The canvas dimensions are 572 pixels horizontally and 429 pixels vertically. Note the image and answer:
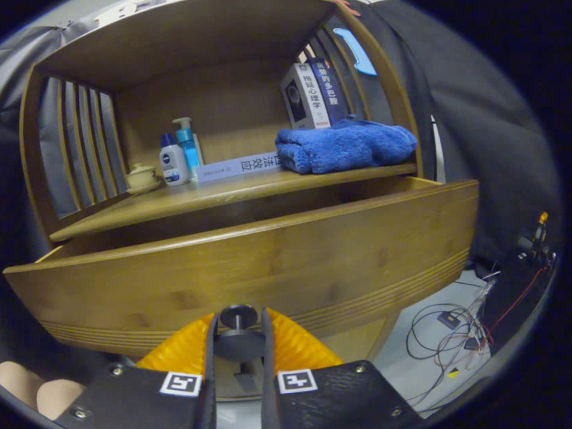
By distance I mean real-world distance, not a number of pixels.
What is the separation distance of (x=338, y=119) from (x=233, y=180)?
10.19 inches

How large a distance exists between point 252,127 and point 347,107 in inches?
10.51

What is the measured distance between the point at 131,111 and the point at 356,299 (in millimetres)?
701

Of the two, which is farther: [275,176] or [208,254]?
[275,176]

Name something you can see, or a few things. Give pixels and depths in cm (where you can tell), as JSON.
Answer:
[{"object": "blue pump bottle", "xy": [189, 143], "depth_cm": 45.9}, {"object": "wooden cabinet", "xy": [182, 51]}, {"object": "drawer", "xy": [250, 262], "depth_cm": 13.4}, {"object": "blue towel", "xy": [345, 146], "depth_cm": 24.1}, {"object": "lid", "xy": [141, 169], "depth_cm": 43.2}]

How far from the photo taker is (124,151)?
18.82 inches

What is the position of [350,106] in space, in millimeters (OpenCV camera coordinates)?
(136, -241, 379)

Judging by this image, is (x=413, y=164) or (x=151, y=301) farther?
(x=413, y=164)

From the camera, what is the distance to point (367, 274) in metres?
0.158

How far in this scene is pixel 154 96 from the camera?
0.459 meters

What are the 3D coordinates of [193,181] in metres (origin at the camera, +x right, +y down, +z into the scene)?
(-0.207, -0.091, 0.476)

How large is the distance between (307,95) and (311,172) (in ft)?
0.810

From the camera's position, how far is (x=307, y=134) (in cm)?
25.5

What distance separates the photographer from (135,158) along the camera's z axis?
498 mm

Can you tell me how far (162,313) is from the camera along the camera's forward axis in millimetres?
127

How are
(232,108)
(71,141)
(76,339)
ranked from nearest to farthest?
(76,339) < (71,141) < (232,108)

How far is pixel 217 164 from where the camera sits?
1.315 feet

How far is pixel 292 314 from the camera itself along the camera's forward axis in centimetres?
14.9
